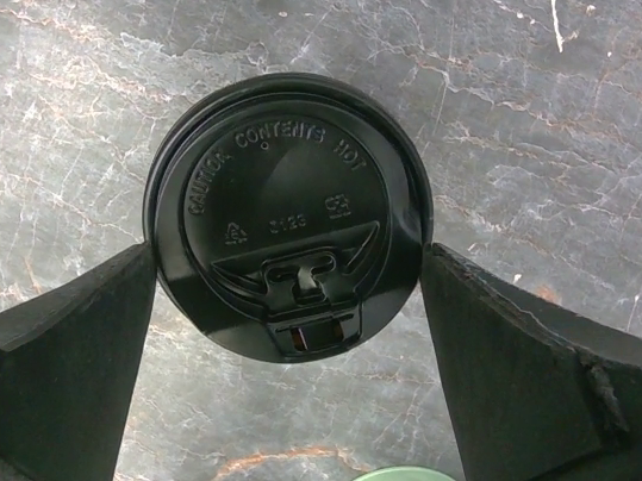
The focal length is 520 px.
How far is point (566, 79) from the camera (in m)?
0.257
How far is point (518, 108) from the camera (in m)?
0.260
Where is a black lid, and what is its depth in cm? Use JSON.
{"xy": [288, 194], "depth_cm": 14.4}
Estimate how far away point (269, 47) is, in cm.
24.8
